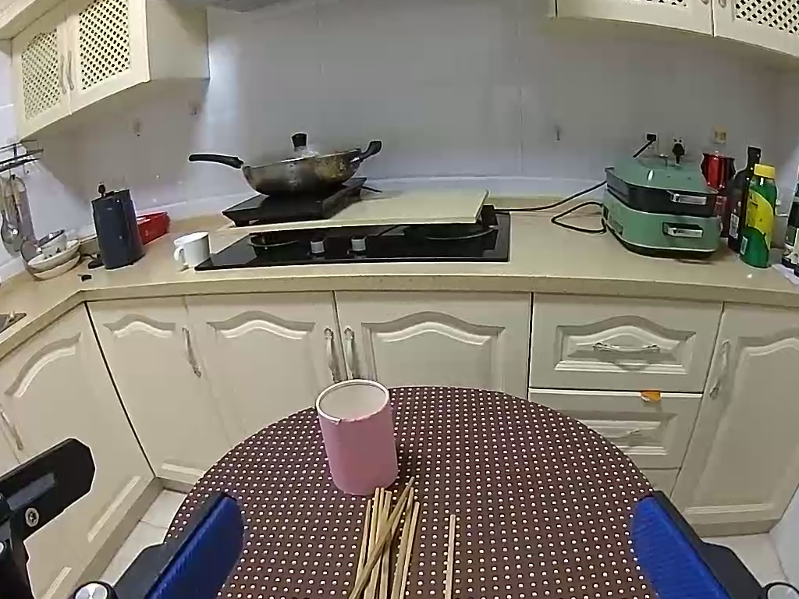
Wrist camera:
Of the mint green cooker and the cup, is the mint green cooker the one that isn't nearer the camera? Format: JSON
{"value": "yes"}
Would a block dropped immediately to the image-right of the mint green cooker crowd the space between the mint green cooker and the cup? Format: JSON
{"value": "no"}
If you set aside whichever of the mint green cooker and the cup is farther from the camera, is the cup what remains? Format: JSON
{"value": "yes"}
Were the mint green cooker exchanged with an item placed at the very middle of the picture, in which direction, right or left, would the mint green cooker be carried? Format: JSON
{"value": "left"}
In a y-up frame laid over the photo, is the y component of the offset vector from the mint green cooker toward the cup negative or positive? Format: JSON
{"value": "negative"}
